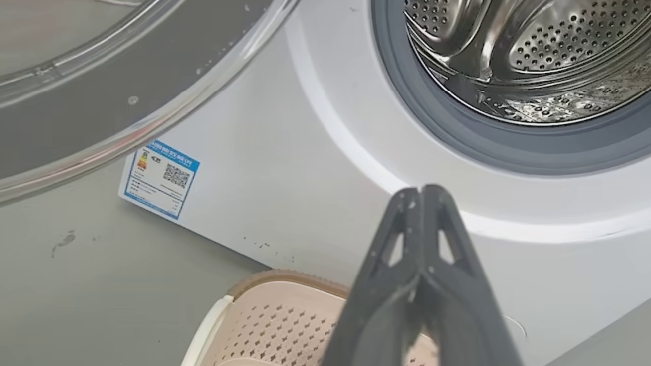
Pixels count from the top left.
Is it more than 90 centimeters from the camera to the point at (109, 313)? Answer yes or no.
no
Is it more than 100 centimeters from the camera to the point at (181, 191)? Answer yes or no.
no
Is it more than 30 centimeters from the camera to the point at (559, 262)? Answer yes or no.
yes
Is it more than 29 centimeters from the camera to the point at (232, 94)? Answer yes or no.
yes
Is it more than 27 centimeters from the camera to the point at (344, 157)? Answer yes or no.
yes
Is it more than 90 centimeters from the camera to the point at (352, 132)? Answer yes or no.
no
